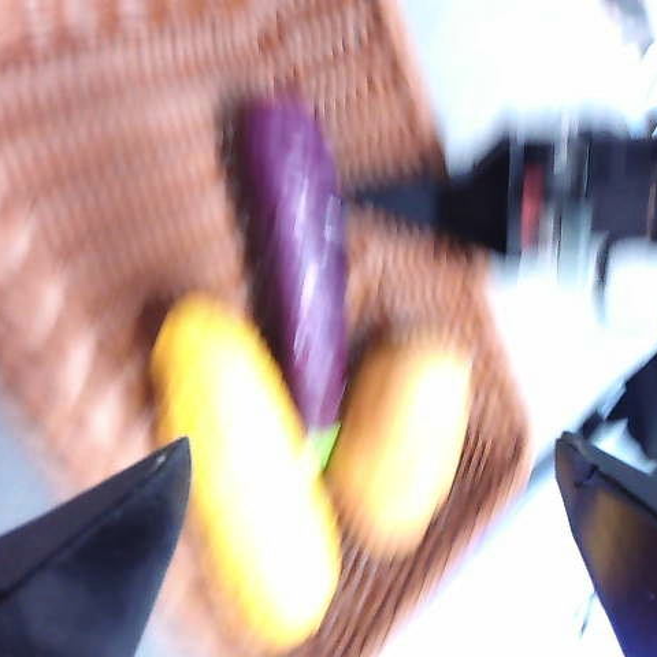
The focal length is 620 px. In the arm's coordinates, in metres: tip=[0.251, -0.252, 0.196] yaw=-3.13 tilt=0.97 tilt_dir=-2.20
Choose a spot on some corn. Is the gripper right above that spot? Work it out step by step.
Corn: at (248, 508)
Going straight down, the gripper lands at: (90, 512)
Error right in the picture ≈ 0.043 m
Error up in the picture ≈ 0.000 m
Picture right, in the arm's axes = (cos(yaw), sin(yaw)) = (cos(-3.13), sin(-3.13)) = (-1.000, -0.012)
Picture up, in the arm's axes = (-sin(yaw), cos(yaw)) = (0.012, -1.000)
Move = error right × picture right + error up × picture up = 0.043 × (-1.000, -0.012) + 0.000 × (0.012, -1.000) = (-0.043, -0.001) m
Goal = tip + move = (0.251, -0.252) + (-0.043, -0.001) = (0.208, -0.253) m
Length of the move = √((-0.043)² + (-0.001)²) = 0.043 m
Lined up (within 0.02 m)? 0.043 ≥ 0.02, so no
